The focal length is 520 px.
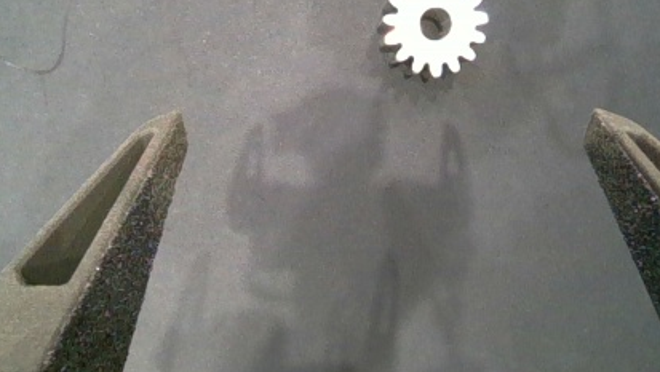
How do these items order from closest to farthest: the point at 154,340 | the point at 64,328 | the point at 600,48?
the point at 64,328
the point at 600,48
the point at 154,340

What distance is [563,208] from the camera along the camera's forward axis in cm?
28.8

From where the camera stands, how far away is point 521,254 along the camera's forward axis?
293 mm

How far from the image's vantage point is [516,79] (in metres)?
0.276

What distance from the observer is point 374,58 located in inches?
10.80

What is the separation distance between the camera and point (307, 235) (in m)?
0.291

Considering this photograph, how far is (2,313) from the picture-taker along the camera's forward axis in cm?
7.4

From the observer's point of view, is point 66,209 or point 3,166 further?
point 3,166

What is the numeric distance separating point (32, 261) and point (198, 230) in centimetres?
21.0

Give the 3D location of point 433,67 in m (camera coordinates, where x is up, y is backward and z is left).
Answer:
(0.057, -0.247, -0.050)

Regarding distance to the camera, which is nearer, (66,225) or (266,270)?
(66,225)

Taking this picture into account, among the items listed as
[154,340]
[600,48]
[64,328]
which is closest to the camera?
[64,328]

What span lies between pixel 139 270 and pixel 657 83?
0.288 metres

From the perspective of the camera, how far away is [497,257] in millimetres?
293

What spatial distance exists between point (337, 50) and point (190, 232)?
0.128m

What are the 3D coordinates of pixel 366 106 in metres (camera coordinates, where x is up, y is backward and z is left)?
(0.044, -0.279, -0.020)

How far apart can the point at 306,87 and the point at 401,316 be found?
0.459ft

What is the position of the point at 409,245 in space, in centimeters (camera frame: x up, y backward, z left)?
(-3.2, -29.2, -4.5)

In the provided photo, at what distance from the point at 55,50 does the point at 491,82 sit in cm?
23.5

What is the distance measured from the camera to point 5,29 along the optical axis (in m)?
0.272

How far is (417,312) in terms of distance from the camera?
29.8cm

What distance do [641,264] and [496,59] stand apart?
0.192 m

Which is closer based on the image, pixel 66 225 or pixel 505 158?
pixel 66 225
